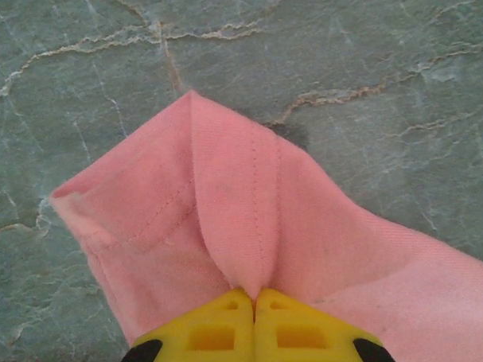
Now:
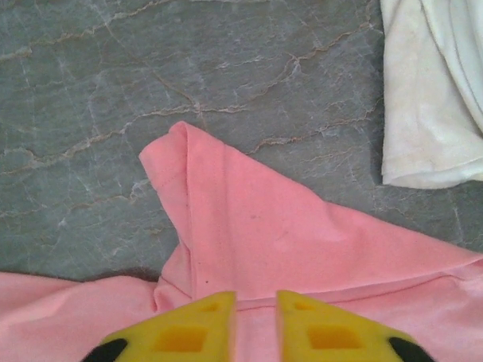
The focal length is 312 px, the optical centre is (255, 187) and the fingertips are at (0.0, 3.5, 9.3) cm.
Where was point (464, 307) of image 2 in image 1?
out of view
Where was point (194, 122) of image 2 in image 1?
[155, 67]
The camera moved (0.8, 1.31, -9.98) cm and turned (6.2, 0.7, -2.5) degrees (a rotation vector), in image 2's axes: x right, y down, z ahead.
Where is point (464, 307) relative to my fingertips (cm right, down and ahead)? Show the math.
Same point in image 1: out of view, so can't triangulate
Depth: about 18.3 cm
Right of the camera: about 12.4 cm
Down from the camera: about 7.1 cm
Offset = (right, down, depth) - fingertips = (12.4, 7.1, 18.3) - (0.0, 3.5, 9.3) = (12.4, 3.6, 9.0) cm
Between the fingers? no
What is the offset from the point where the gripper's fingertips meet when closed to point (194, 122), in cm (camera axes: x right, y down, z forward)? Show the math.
Same point in image 1: (155, 67)
Lens distortion: small
Without the rotation = (155, 67) rotated by (-6.2, -0.7, 2.5) degrees = (159, 100)
Shift in x = 159 - 194 = -35 px
Pixels from centre = 159 - 255 = -96 px
Depth = (focal length * move right - pixels from centre * move ahead) / shift = (312 * 0.8 - (-96) * (-9.98)) / (-35) = (249.6 - 958.08) / (-35) = -708.48 / (-35) = 20.2 cm
Right of the camera = (x - centre x) * depth / focal length = (194 - 255) * 20.2 / 312 = -3.9 cm
Down from the camera = (y - centre y) * depth / focal length = (122 - 187) * 20.2 / 312 = -4.2 cm
Offset = (right, down, depth) - fingertips = (-3.9, -4.2, 20.2) - (0.0, 3.5, 9.3) = (-3.9, -7.7, 10.9) cm
Between the fingers? no
